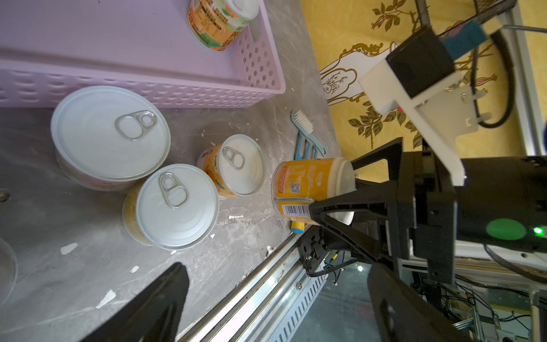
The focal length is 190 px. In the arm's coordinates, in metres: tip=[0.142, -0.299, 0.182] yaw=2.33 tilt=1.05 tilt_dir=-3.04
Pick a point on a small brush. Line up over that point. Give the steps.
Small brush: pixel (299, 118)
Going straight down, the gripper lands at: (180, 252)
Error right in the picture ≈ 0.256 m
Error up in the picture ≈ 0.249 m
Picture right, in the arm's axes = (cos(yaw), sin(yaw)) = (cos(2.33), sin(2.33)) = (-0.688, 0.725)
Picture up, in the arm's axes = (-sin(yaw), cos(yaw)) = (-0.725, -0.688)
Move = error right × picture right + error up × picture up = 0.256 × (-0.688, 0.725) + 0.249 × (-0.725, -0.688) = (-0.357, 0.014) m
Goal = tip + move = (0.142, -0.299) + (-0.357, 0.014) = (-0.215, -0.285) m
Length of the move = √((-0.357)² + 0.014²) = 0.357 m
Lined up before moving (within 0.02 m)? 0.357 ≥ 0.02, so no
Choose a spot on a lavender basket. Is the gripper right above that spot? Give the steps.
Lavender basket: pixel (71, 45)
Going straight down, the gripper lands at: (180, 252)
Error right in the picture ≈ -0.107 m
Error up in the picture ≈ 0.183 m
Picture right, in the arm's axes = (cos(yaw), sin(yaw)) = (cos(2.33), sin(2.33)) = (-0.688, 0.725)
Picture up, in the arm's axes = (-sin(yaw), cos(yaw)) = (-0.725, -0.688)
Move = error right × picture right + error up × picture up = -0.107 × (-0.688, 0.725) + 0.183 × (-0.725, -0.688) = (-0.059, -0.203) m
Goal = tip + move = (0.142, -0.299) + (-0.059, -0.203) = (0.083, -0.502) m
Length of the move = √((-0.059)² + (-0.203)²) = 0.211 m
Lined up (within 0.02 m)? 0.211 ≥ 0.02, so no
